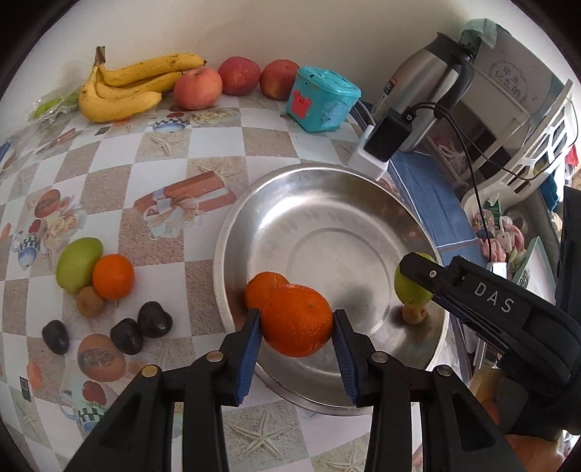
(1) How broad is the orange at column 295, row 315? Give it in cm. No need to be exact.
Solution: 4
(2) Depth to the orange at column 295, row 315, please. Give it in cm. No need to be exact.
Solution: 10
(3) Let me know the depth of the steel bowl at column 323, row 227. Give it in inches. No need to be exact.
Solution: 9
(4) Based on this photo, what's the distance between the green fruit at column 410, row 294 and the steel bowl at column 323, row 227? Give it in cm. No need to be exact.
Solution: 11
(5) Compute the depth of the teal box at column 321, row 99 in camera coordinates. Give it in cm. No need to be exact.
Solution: 24
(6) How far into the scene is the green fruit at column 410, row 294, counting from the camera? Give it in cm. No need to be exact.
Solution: 15
